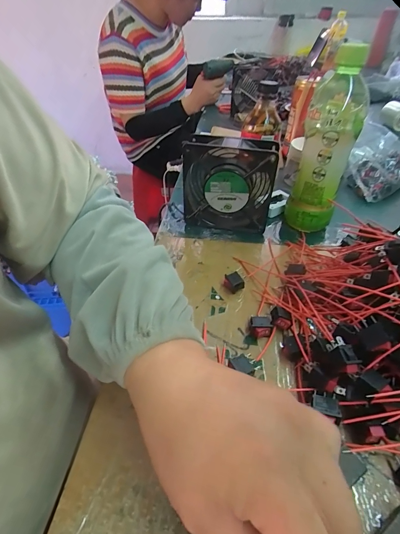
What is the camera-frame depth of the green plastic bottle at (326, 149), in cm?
38.5
